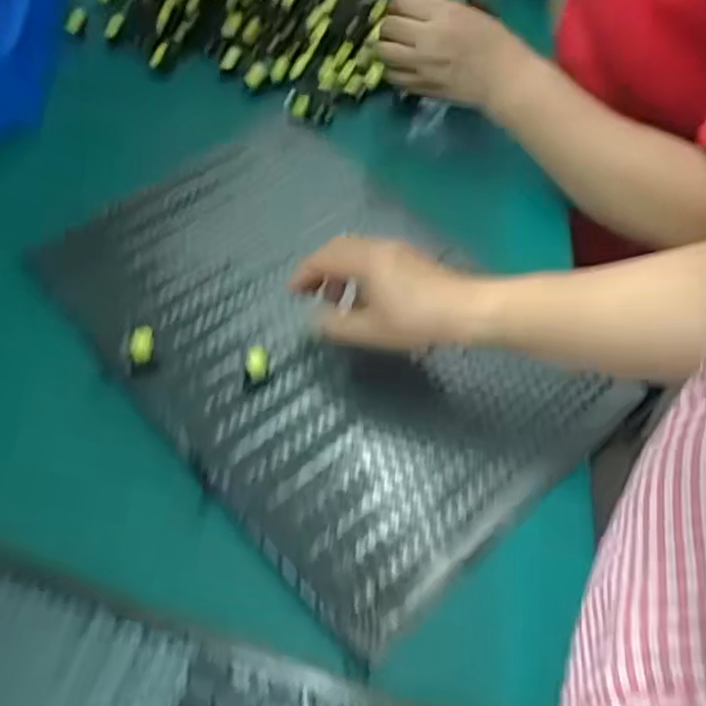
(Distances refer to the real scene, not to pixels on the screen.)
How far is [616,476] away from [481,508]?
94 millimetres

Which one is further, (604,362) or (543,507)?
(543,507)

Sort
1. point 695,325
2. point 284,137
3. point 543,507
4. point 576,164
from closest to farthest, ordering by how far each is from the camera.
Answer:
point 695,325, point 543,507, point 576,164, point 284,137

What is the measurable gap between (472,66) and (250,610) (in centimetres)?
44.0

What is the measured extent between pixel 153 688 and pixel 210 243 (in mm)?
331

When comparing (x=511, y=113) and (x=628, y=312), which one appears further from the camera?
(x=511, y=113)

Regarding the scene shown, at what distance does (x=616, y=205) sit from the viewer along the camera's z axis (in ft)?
1.775

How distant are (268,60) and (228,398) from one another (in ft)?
1.223

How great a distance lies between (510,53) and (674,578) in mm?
451

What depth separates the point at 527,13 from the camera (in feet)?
2.657

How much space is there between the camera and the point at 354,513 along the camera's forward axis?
445 millimetres

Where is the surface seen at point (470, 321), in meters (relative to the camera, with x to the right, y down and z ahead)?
(0.071, -0.019, 0.413)

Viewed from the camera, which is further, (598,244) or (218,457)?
(598,244)

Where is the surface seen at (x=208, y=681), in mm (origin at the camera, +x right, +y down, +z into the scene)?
(-77, 174, 363)

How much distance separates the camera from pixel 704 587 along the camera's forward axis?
0.191m

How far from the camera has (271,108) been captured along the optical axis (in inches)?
25.54

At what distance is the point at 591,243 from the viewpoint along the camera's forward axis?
1.832 feet

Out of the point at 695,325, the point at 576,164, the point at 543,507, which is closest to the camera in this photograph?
the point at 695,325

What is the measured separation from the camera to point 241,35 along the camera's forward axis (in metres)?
0.688

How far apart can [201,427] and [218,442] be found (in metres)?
0.017

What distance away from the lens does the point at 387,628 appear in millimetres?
400

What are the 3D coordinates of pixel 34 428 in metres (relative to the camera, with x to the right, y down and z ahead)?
(-0.210, 0.050, 0.452)

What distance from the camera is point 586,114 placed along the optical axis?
523 millimetres
